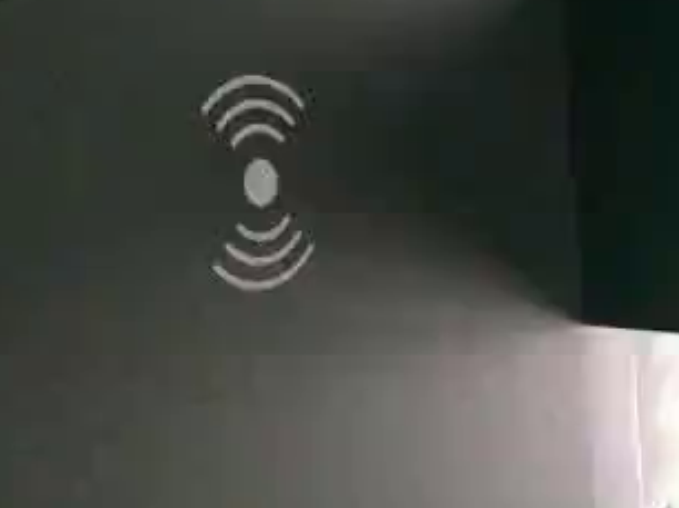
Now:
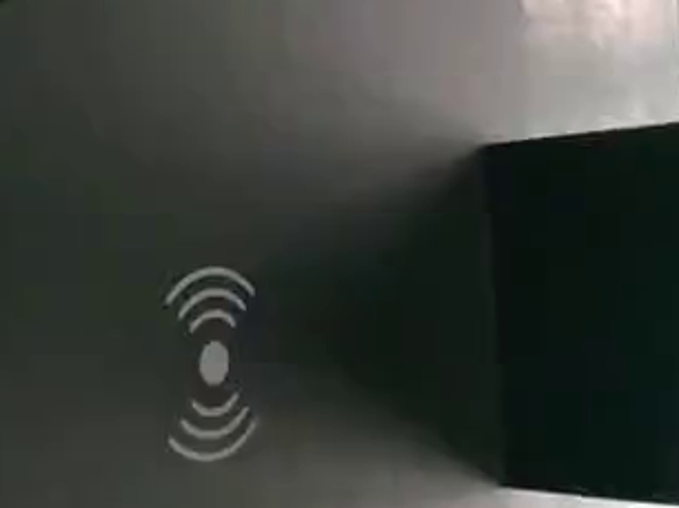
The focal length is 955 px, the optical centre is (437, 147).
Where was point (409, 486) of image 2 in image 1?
[480, 323]
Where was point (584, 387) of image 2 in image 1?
[671, 217]
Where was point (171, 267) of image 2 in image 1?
[210, 76]
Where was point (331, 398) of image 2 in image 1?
[394, 226]
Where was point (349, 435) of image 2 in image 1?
[414, 267]
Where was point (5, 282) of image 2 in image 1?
[5, 76]
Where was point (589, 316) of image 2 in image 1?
[677, 140]
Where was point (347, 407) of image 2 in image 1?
[411, 236]
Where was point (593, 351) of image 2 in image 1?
out of view
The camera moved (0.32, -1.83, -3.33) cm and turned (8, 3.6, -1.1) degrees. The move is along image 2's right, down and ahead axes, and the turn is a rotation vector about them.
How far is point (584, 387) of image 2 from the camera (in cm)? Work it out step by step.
Same point in image 1: (671, 217)
Lens distortion: small
Without the rotation = (671, 217) rotated by (-8, -3.6, 1.1) degrees = (610, 355)
Disparity in y = 355 - 387 = -32 px
Pixels from centre = 355 - 147 = 208 px
Depth = (focal length * move down - pixels from centre * move ahead) / disparity = (955 * (-1.83) - 208 * (-3.33)) / (-32) = (-1747.65 - (-692.64)) / (-32) = -1055.01 / (-32) = 33.0 cm
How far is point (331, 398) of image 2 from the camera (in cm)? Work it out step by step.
Same point in image 1: (394, 226)
Lens distortion: small
Without the rotation = (394, 226) rotated by (-8, -3.6, 1.1) degrees = (329, 362)
Disparity in y = 362 - 398 = -36 px
Pixels from centre = 362 - 147 = 215 px
Depth = (focal length * move down - pixels from centre * move ahead) / disparity = (955 * (-1.83) - 215 * (-3.33)) / (-36) = (-1747.65 - (-715.95)) / (-36) = -1031.7 / (-36) = 28.7 cm
